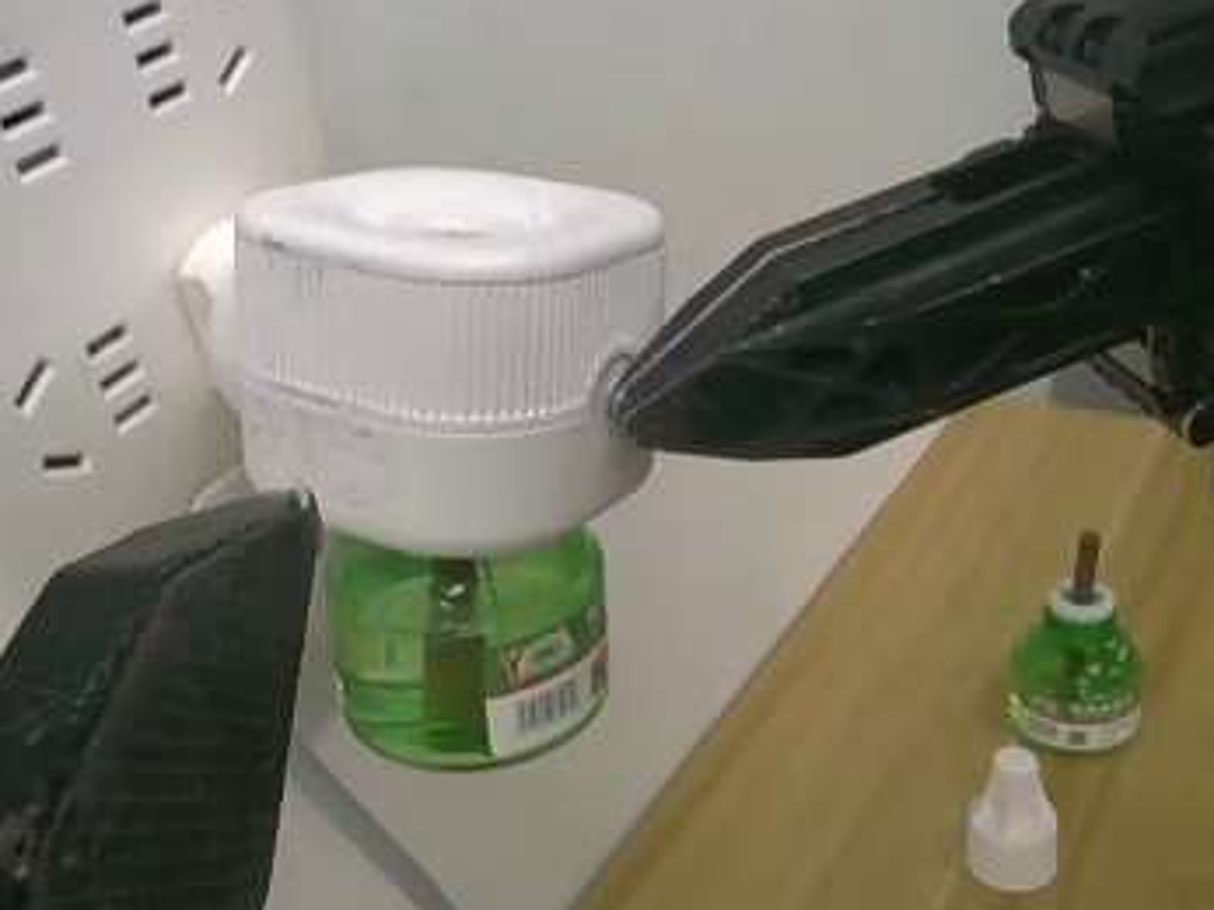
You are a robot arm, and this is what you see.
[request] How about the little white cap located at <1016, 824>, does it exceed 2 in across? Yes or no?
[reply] no
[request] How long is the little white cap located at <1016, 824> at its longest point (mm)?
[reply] 44 mm
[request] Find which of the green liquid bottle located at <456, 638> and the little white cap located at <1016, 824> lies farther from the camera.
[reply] the little white cap
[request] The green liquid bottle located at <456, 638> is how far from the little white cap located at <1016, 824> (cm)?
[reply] 27.4 cm
